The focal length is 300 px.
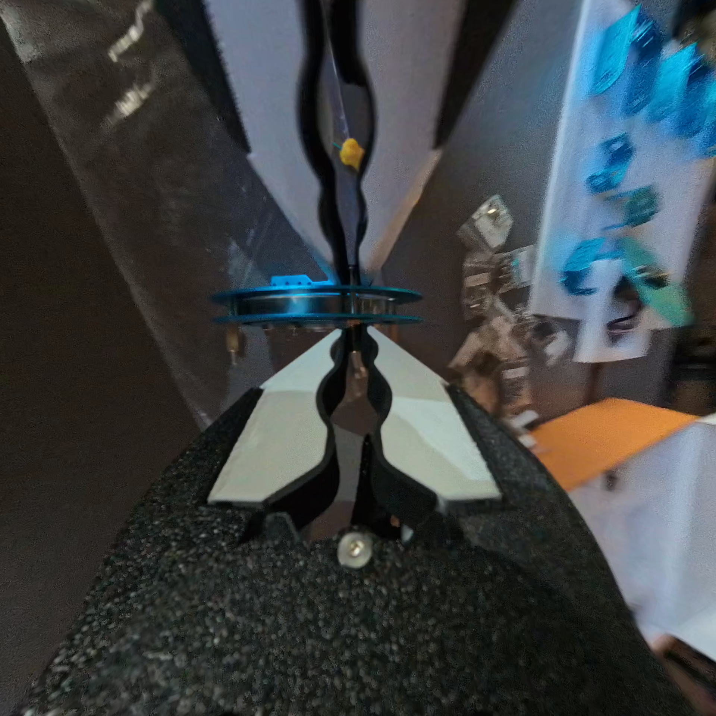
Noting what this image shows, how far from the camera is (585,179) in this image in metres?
0.322

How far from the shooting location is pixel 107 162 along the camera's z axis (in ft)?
0.579

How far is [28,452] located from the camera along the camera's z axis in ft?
0.623

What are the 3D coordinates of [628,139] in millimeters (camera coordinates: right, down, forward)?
(275, -223, 306)

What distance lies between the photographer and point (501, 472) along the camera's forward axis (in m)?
0.069

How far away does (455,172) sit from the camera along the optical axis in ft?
0.874

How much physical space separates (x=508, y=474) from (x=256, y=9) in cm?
12.6

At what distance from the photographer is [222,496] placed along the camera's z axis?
0.064 meters

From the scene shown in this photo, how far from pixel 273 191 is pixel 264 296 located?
0.042 m

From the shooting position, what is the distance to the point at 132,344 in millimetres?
199

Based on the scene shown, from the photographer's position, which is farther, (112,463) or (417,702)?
(112,463)

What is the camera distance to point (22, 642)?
0.686 ft

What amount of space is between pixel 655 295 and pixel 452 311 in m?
0.240

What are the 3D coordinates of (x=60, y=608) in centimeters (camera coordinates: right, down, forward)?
(-21.2, 17.8, 21.4)

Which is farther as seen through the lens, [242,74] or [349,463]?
[349,463]

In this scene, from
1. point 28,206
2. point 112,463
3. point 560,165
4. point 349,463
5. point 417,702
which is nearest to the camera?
point 417,702

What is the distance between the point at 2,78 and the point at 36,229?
7.3cm
